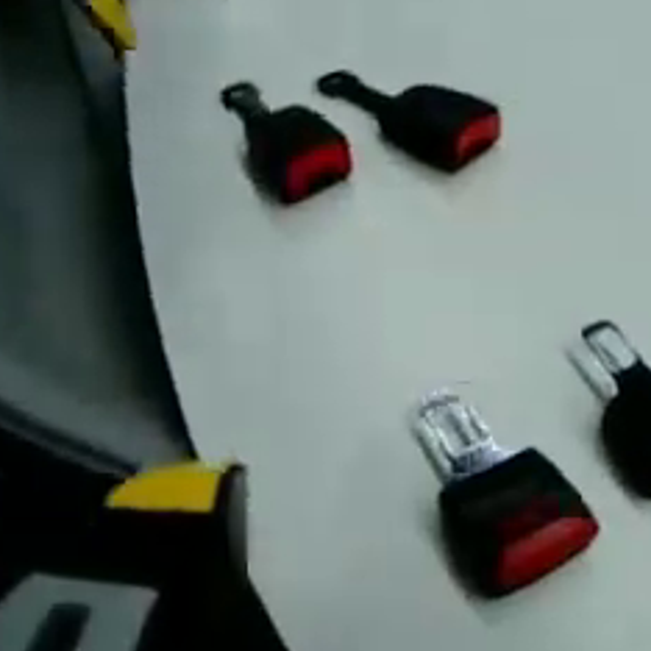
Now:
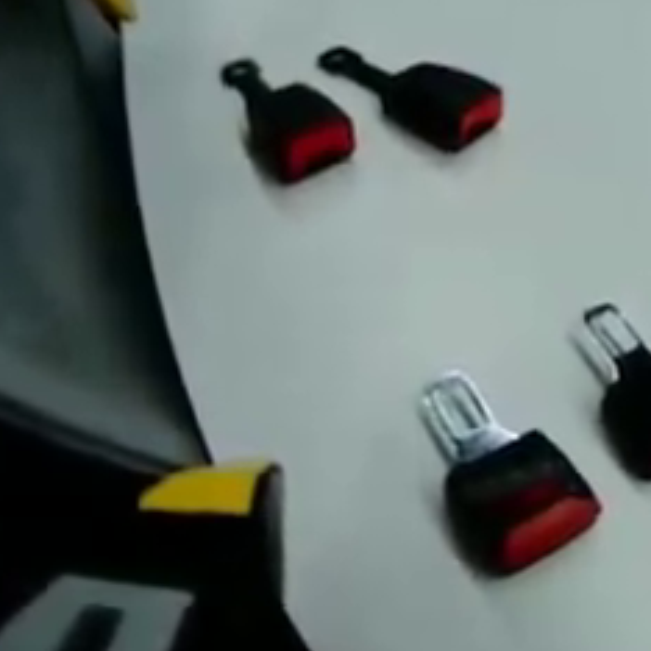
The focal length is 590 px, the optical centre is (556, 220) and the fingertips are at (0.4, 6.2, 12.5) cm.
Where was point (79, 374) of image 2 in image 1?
[79, 388]
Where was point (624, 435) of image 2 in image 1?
[624, 452]
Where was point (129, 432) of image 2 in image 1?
[123, 444]
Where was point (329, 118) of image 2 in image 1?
[327, 139]
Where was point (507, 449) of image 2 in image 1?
[502, 466]
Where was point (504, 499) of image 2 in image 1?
[500, 518]
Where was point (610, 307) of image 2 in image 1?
[608, 324]
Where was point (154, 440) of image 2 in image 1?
[147, 452]
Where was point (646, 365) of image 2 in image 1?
[646, 381]
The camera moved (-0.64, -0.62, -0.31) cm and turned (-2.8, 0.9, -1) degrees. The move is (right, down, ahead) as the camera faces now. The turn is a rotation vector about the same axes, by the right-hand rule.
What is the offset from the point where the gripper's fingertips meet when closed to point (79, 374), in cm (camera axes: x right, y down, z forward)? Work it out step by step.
In image 1: (79, 388)
Lens distortion: too large to triangulate
Estimated depth: about 16.7 cm
Right of the camera: about -18.5 cm
Down from the camera: about 6.0 cm
Offset = (right, down, depth) - fingertips = (-18.5, 6.0, 16.7) - (0.4, 6.2, 12.5) = (-18.9, -0.2, 4.2) cm
Between the fingers? no
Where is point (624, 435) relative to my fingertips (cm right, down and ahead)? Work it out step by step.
In image 1: (624, 452)
Lens distortion: too large to triangulate
Estimated depth: about 24.7 cm
Right of the camera: about 3.0 cm
Down from the camera: about 9.5 cm
Offset = (right, down, depth) - fingertips = (3.0, 9.5, 24.7) - (0.4, 6.2, 12.5) = (2.6, 3.3, 12.2) cm
Between the fingers? no
